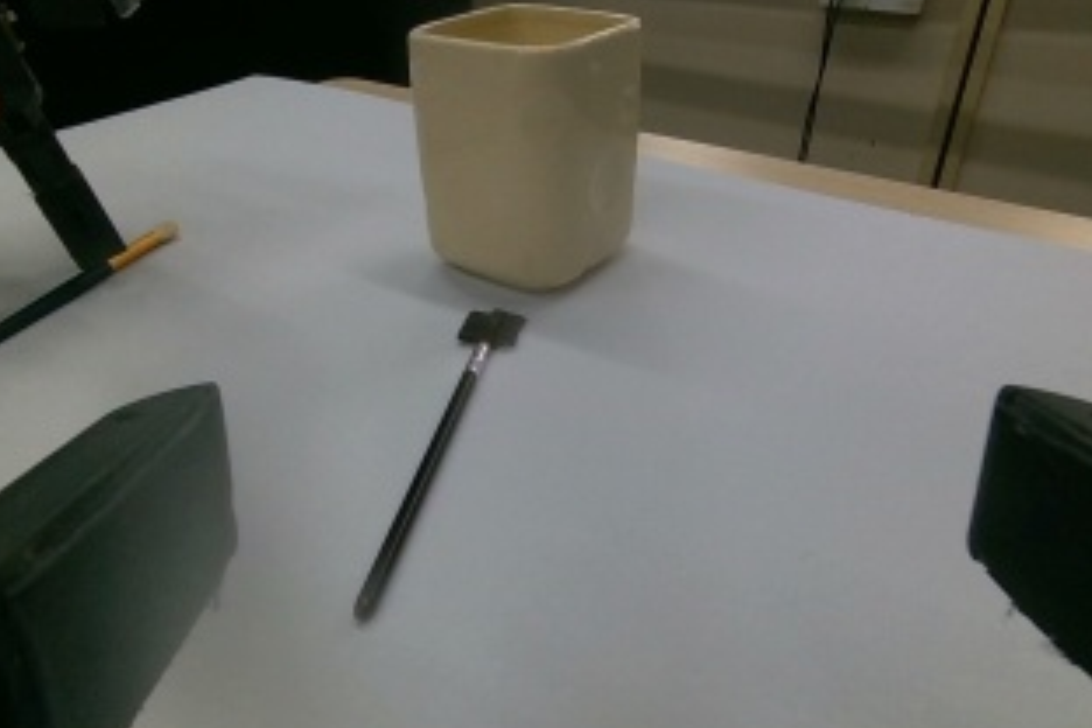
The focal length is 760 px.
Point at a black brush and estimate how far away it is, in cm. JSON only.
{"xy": [428, 467], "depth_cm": 25.4}
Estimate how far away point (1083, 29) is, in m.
1.193
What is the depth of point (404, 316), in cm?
34.2
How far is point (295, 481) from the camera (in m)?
0.255
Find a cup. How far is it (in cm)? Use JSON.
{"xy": [526, 141], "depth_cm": 30.6}
